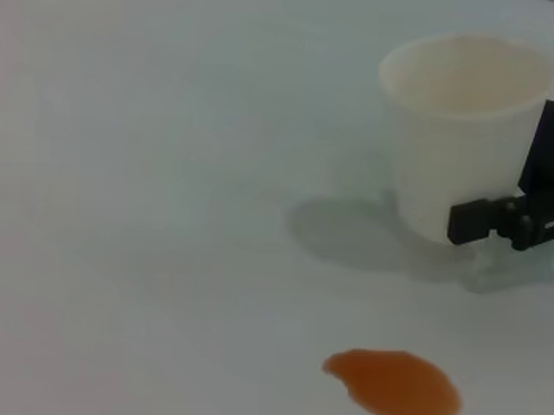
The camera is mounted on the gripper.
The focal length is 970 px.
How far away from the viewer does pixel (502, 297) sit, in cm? It's about 45.0 centimeters away.
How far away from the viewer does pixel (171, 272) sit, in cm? It's about 42.0 centimeters away.
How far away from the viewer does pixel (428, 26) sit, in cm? It's about 76.1 centimeters away.
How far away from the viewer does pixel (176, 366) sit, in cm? It's about 37.0 centimeters away.
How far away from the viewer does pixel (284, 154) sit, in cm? It's about 53.1 centimeters away.
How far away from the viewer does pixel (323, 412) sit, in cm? It's about 36.3 centimeters away.
